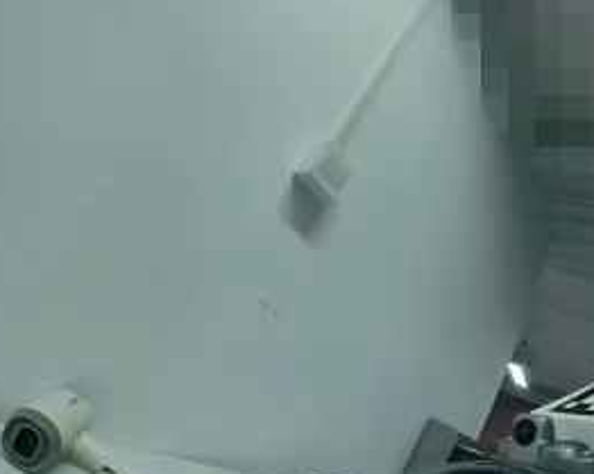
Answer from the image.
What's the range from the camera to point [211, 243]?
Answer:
541 millimeters
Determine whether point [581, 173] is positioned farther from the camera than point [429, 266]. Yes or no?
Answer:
yes
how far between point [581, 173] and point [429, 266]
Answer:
1534 millimeters
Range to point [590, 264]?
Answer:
2147 millimeters
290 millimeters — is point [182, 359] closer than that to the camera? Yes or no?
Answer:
no
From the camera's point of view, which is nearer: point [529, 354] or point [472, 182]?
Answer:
point [472, 182]
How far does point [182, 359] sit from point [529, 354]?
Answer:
4818 millimeters
